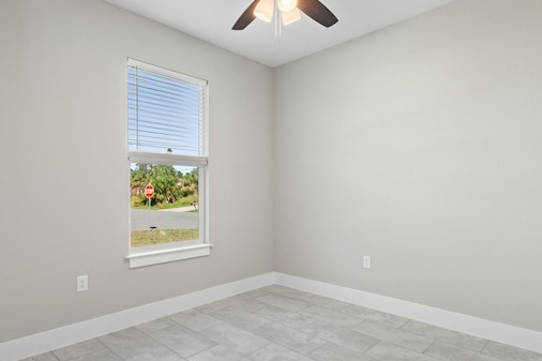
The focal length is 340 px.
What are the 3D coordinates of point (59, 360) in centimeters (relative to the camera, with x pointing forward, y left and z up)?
(228, 146, -124)

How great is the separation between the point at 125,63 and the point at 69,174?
3.50 ft

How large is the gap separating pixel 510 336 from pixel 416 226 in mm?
1054

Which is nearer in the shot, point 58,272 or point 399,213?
point 58,272

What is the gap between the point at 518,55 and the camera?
261 cm

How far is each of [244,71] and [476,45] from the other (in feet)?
7.58

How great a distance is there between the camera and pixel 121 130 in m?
2.91

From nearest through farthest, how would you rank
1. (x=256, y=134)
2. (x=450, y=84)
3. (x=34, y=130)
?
(x=34, y=130)
(x=450, y=84)
(x=256, y=134)

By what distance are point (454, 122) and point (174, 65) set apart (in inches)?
102

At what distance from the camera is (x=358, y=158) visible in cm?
353

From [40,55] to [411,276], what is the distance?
353 cm

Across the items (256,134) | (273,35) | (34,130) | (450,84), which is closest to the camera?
(34,130)

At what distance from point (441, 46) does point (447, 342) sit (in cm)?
243

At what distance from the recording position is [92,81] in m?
2.74

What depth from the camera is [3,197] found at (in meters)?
2.28

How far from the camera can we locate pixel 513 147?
2605mm

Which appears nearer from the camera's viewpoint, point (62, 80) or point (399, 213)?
point (62, 80)

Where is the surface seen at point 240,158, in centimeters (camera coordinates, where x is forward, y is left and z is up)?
(393, 36, 26)

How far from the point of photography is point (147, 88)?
10.4ft

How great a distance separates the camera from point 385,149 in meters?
3.34

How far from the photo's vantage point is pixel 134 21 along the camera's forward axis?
3015 mm

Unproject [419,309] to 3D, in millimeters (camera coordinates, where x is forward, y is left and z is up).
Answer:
(3043, -1332, -1158)

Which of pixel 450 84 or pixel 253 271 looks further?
pixel 253 271
